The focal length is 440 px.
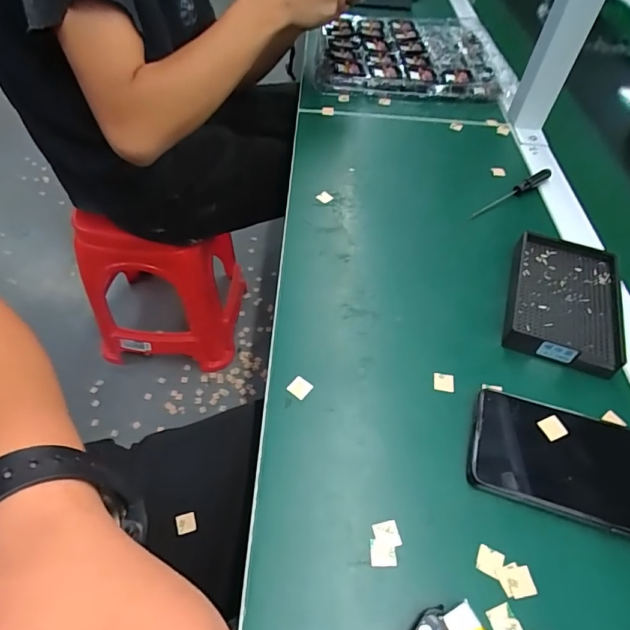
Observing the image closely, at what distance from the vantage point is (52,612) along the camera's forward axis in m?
0.130

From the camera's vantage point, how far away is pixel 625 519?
0.280 meters

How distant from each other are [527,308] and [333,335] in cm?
17.4

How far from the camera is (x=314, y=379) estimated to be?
1.144ft

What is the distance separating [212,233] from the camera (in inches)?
34.83

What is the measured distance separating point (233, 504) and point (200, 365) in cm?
84.3

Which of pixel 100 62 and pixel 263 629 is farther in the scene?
pixel 100 62

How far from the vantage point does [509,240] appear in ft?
1.523

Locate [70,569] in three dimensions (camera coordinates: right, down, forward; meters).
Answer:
(-0.080, 0.083, 0.143)

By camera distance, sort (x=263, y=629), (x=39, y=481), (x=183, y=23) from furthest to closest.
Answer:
(x=183, y=23) > (x=263, y=629) > (x=39, y=481)

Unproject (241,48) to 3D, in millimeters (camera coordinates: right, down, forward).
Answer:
(-87, -317, 526)

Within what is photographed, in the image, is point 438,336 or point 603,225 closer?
point 438,336

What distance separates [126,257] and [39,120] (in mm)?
314

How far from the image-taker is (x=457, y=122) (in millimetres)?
616

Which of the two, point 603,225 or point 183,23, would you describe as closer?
point 183,23

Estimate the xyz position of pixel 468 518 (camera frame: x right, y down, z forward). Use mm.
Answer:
(102, 135, 287)

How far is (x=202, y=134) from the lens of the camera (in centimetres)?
80.1

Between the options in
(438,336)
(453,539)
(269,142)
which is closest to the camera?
(453,539)

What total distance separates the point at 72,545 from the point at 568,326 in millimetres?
384

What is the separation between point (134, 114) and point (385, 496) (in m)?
0.535

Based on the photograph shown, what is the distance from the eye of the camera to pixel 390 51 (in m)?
0.704

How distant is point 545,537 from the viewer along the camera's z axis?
0.917 feet

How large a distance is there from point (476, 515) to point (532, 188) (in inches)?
15.70
